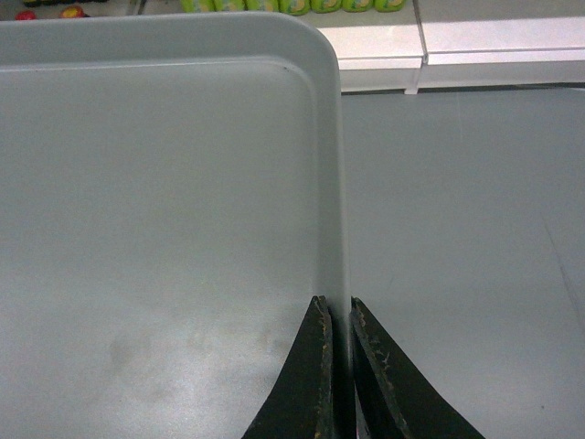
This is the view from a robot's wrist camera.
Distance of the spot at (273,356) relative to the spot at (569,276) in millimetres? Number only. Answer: 1080
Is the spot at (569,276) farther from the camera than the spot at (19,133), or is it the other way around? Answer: spot at (569,276)
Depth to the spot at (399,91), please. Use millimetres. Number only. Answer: 1216
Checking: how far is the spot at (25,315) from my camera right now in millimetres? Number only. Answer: 109
